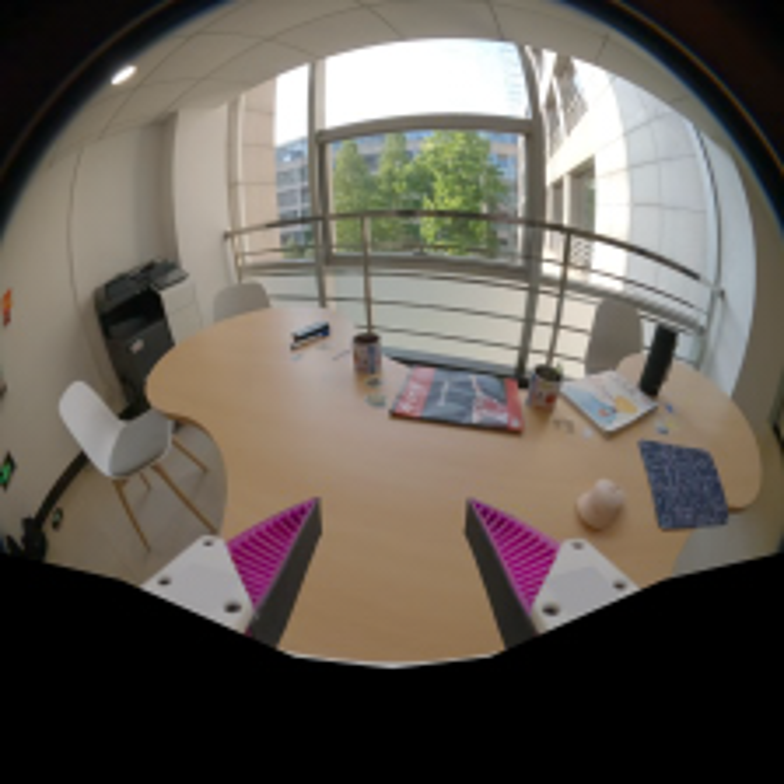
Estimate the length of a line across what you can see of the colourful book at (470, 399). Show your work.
Real size: about 28.3 cm
Edges: (399, 391), (521, 406)
Size in the image = sqrt((521 - 399)^2 + (406 - 391)^2) = 123 px
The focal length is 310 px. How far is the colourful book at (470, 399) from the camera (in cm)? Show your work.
Distance = focal length * real size / size in the image = 310 * 28.3 / 123 = 71.3 cm
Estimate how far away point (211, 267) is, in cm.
211.9
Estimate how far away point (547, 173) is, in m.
1.319
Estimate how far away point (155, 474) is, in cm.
139.9
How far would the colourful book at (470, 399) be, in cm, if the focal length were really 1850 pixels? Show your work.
Distance = focal length * real size / size in the image = 1850 * 28.3 / 123 = 425.7 cm
